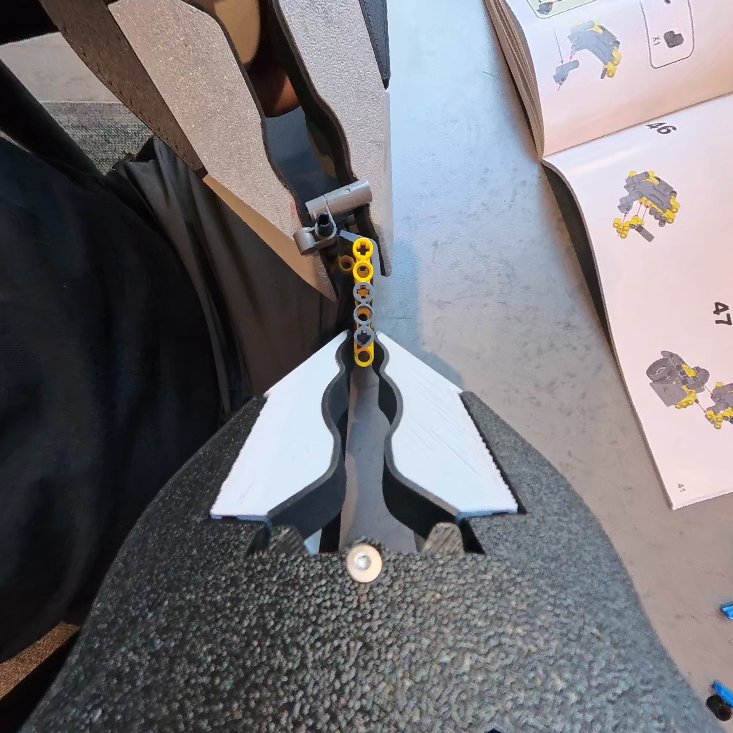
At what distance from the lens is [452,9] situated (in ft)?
0.526

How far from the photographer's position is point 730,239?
14.0 cm

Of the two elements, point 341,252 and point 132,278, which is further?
point 132,278

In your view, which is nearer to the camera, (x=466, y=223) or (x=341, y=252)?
(x=341, y=252)

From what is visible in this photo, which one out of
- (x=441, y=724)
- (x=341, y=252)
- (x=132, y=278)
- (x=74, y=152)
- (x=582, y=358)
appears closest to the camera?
(x=441, y=724)

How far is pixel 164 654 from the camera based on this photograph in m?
0.042

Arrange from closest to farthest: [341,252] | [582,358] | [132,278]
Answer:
[341,252] < [582,358] < [132,278]

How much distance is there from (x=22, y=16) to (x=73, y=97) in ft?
3.681

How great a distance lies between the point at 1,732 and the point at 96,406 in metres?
0.248

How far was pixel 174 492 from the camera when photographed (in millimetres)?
67

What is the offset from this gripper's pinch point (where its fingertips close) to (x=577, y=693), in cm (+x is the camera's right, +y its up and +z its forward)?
(2.7, -5.6, -11.4)

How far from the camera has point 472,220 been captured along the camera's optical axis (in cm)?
15.7

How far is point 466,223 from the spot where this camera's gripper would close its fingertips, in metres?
0.079

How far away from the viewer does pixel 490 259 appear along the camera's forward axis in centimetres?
15.6

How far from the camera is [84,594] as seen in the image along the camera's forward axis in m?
0.186

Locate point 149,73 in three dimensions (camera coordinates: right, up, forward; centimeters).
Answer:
(-6.1, 8.3, 8.7)

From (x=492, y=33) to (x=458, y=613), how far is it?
243 millimetres

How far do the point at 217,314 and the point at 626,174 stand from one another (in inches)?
10.19

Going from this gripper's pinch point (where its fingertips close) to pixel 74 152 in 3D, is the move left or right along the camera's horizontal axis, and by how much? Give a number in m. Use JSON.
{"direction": "left", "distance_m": 0.310}

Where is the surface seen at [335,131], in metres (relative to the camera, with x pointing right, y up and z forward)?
(-0.011, 0.083, 0.108)

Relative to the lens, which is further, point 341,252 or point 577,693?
point 341,252

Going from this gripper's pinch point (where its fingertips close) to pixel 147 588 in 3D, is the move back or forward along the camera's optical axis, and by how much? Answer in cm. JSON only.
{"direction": "back", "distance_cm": 10.1}

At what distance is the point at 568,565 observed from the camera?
0.181 feet

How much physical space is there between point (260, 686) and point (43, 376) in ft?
0.577

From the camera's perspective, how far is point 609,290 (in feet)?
0.473

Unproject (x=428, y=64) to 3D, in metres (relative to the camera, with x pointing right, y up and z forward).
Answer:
(0.032, 0.157, 0.160)

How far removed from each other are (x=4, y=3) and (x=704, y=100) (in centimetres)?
39.7
